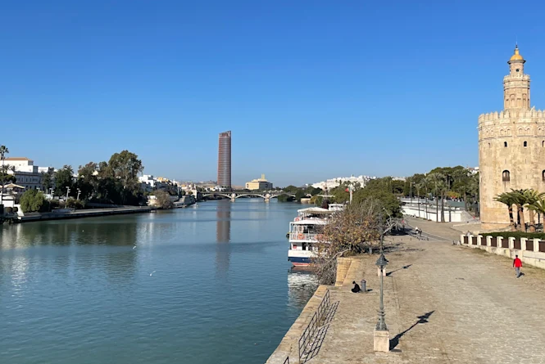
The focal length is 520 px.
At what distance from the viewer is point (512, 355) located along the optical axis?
14025 millimetres

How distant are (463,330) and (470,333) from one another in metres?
0.31

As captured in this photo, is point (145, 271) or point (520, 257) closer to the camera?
point (520, 257)

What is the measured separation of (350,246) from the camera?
38061 mm

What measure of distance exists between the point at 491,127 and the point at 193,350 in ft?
128

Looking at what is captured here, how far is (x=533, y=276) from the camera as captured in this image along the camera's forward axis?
1053 inches

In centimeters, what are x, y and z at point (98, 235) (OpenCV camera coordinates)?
(-2383, 739, 7256)

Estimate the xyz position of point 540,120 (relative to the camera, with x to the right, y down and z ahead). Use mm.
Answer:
(25213, -5779, 48333)

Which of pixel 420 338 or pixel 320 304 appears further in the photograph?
pixel 320 304

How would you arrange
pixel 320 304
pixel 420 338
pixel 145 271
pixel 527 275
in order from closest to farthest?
pixel 420 338, pixel 320 304, pixel 527 275, pixel 145 271

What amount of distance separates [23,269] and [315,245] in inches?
937

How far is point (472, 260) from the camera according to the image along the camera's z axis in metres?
33.6

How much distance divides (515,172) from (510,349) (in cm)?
3815

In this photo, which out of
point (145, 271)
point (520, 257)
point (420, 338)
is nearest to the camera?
point (420, 338)

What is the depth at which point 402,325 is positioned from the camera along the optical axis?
1711 cm

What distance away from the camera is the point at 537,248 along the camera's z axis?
30.1 meters

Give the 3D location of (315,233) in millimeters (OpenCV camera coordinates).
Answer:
(4017, 4724, 48075)

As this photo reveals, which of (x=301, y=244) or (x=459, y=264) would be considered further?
(x=301, y=244)

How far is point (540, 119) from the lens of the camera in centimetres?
4836

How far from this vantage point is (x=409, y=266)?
31.6 metres

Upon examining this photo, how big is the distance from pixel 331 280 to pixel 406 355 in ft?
66.1

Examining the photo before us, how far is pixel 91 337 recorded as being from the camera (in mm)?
23649

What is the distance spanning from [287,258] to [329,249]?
12.5m
